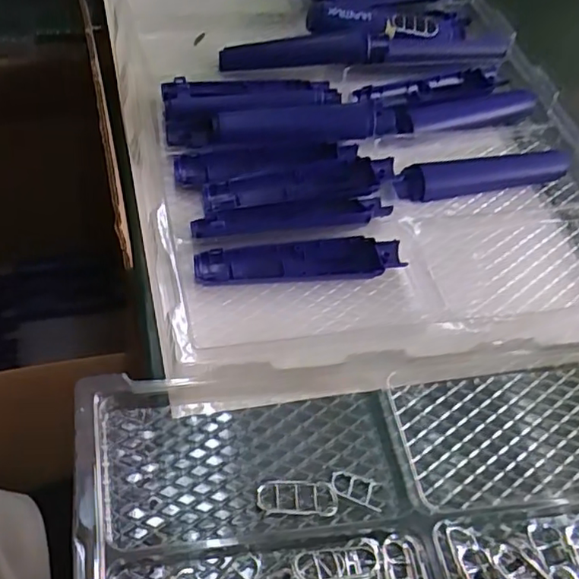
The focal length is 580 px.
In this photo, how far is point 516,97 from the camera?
26.12 inches

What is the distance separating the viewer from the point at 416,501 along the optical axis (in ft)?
1.285

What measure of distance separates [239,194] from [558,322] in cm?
27.2

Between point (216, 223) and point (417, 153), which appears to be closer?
point (216, 223)

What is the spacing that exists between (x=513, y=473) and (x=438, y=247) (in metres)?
0.195

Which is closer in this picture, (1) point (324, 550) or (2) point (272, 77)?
(1) point (324, 550)

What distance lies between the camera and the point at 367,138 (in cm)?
56.9

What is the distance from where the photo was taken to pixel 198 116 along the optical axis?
0.536 meters

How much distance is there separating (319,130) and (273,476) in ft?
1.040

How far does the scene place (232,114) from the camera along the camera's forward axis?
541 mm

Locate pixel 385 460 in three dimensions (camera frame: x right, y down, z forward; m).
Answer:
(0.064, 0.119, 0.410)

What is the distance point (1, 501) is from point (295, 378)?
27.1cm

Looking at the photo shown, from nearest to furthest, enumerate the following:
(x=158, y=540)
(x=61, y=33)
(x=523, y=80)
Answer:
(x=158, y=540) → (x=523, y=80) → (x=61, y=33)

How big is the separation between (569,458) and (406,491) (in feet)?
0.414

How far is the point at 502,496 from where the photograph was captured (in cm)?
41.4

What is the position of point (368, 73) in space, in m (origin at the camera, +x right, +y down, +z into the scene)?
(0.074, -0.217, 0.634)

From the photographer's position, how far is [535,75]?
0.686 meters

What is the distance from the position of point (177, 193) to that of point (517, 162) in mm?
325

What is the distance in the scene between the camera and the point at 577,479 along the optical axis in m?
0.430

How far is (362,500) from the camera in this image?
0.385m

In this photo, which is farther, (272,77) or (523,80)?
(523,80)

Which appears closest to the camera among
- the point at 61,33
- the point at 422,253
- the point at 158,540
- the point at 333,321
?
the point at 158,540

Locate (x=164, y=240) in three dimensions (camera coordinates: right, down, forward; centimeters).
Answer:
(-9.9, -3.8, 45.3)
